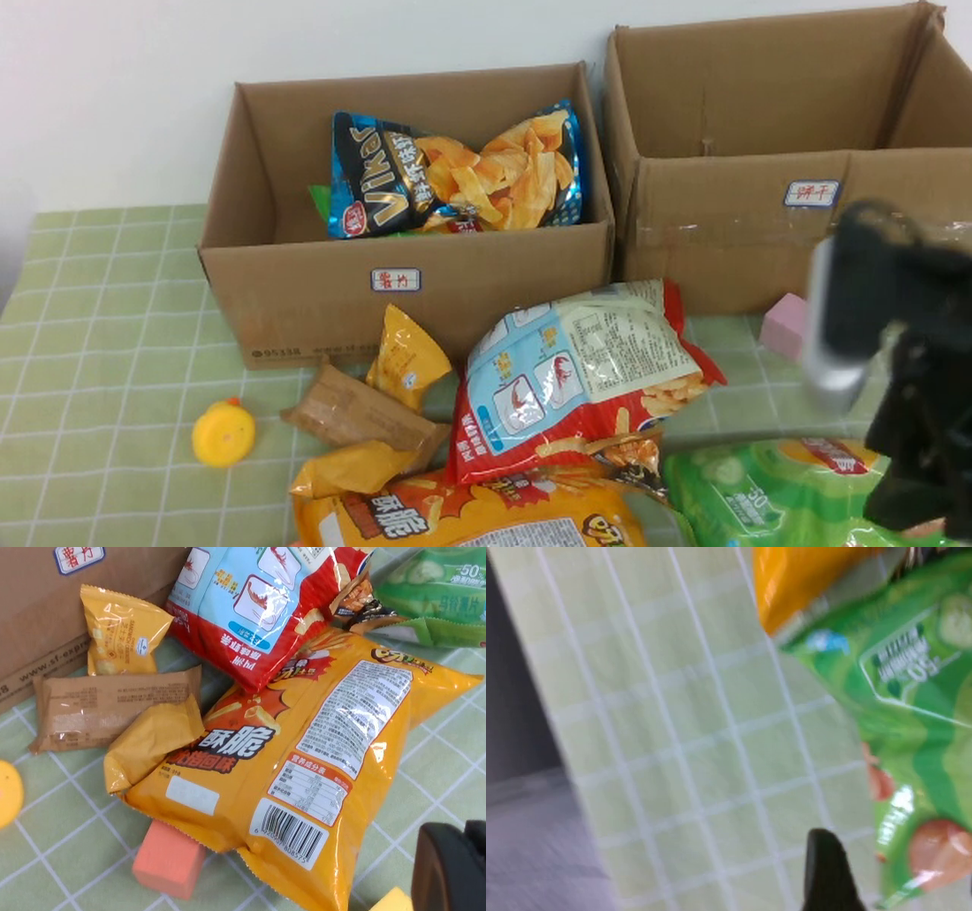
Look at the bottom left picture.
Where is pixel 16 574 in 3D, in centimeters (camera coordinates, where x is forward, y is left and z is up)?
(36.5, 15.3, 10.5)

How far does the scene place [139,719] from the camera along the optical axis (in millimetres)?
392

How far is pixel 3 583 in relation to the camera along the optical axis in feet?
1.191

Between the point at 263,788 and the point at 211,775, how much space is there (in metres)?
0.038

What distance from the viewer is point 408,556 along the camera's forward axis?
56.2cm

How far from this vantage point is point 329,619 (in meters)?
0.437

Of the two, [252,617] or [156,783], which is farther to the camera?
[252,617]

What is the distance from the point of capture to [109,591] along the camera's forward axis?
42.6 centimetres

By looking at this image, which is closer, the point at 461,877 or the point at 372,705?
the point at 461,877

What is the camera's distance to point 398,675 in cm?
37.8

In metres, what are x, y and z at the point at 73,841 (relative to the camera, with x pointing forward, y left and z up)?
(0.385, 0.121, -0.080)

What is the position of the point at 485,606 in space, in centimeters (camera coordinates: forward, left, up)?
(40.4, -18.3, 9.3)

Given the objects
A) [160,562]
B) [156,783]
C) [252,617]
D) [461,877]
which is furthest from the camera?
[160,562]

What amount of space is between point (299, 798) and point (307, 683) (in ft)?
0.321

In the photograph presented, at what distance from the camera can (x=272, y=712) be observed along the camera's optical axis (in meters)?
0.367

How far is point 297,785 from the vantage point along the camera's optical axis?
1.060 ft

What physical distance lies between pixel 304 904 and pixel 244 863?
0.269ft

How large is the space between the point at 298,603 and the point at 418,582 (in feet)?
0.358

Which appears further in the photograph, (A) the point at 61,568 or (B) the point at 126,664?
(B) the point at 126,664

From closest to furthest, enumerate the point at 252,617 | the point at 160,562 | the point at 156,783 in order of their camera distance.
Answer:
the point at 156,783, the point at 252,617, the point at 160,562

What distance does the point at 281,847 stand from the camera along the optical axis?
12.22 inches

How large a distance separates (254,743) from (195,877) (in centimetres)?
9.9

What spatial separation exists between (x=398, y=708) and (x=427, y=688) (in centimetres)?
3.8
